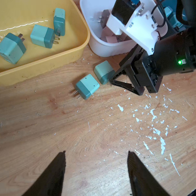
Q: The yellow bin at (38, 71): left or right of the hand?
A: Left.
Q: how far in front of the tool tip is the yellow bin at (38, 71), along the approach
Round it.
A: Roughly 17 cm.
